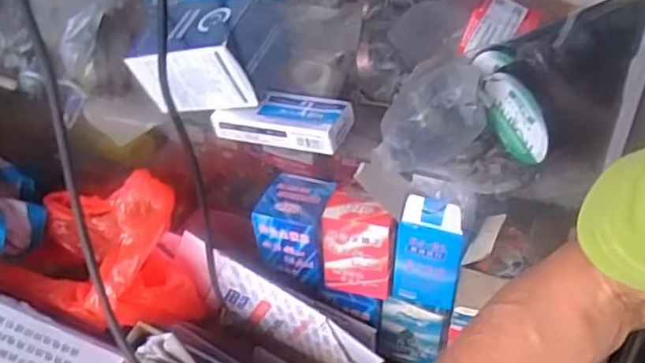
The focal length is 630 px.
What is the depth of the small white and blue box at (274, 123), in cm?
50.0
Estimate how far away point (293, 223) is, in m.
0.560
